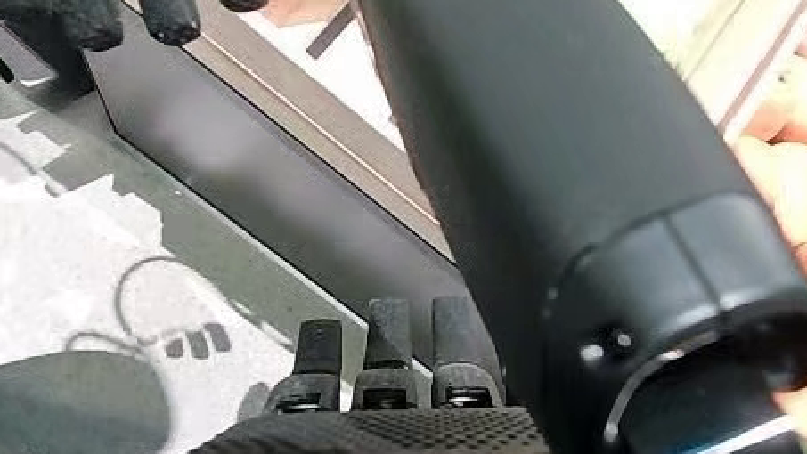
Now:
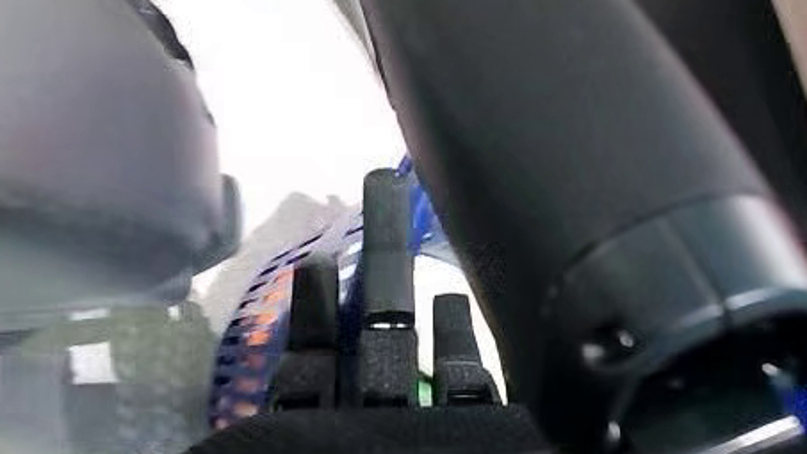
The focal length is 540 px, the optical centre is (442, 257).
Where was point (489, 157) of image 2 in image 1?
on the gripper
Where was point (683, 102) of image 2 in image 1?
on the gripper
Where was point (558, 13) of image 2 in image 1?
moved
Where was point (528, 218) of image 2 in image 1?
on the gripper
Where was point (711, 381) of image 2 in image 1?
on the gripper
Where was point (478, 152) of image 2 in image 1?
on the gripper
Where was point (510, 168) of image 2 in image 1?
on the gripper
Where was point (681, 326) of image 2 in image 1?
on the gripper
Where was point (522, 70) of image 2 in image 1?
moved
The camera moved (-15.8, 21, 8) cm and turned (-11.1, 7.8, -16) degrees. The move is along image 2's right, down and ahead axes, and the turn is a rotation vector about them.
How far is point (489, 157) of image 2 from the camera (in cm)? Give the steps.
Match in image 1: it moves with the camera, so can't triangulate
Depth by eye: about 6.4 cm
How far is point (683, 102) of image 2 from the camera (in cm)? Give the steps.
Match in image 1: it moves with the camera, so can't triangulate
Depth by eye: about 6.1 cm
